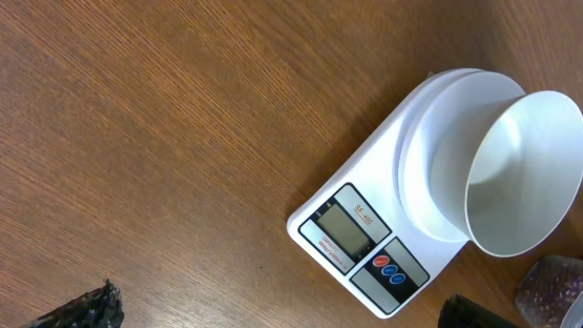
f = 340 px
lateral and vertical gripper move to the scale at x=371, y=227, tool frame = right: 7.1cm, down: 8.0cm
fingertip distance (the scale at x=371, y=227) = 20.0cm
